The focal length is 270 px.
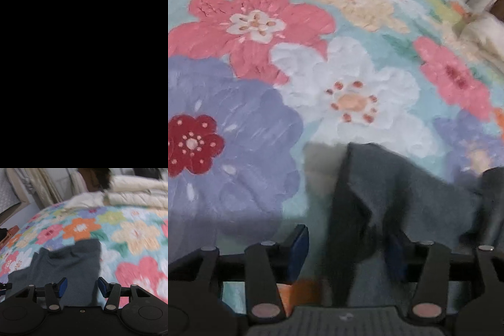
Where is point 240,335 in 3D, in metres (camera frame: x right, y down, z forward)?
(-0.022, 0.039, 0.053)

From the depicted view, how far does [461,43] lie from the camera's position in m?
0.47

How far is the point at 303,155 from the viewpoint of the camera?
0.19 meters

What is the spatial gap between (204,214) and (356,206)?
0.09 meters

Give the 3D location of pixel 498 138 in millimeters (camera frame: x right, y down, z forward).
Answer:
(224, -41, 331)

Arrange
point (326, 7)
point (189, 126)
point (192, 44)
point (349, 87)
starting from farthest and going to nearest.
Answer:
point (326, 7) → point (349, 87) → point (192, 44) → point (189, 126)

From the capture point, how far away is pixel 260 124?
0.19m

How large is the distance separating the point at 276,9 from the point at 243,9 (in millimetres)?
37

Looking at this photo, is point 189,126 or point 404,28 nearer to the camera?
point 189,126

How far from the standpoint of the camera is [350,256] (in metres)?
0.15

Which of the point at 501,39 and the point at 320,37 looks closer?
the point at 320,37

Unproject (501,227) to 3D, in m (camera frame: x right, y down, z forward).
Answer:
(0.143, 0.052, 0.203)

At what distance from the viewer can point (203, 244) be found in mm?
138

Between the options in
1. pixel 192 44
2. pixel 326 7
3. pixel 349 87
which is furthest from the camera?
pixel 326 7

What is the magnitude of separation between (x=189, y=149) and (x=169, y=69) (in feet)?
0.25

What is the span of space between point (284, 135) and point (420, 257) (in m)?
0.13

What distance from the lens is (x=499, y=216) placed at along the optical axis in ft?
0.68

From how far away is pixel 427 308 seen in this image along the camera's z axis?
6.0 cm

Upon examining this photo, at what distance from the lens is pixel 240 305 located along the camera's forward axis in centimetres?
13.1

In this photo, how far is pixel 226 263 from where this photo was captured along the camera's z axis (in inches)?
3.50

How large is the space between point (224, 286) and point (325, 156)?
11.2 cm

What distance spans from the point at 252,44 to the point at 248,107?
72 mm

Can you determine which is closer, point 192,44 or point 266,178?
point 266,178
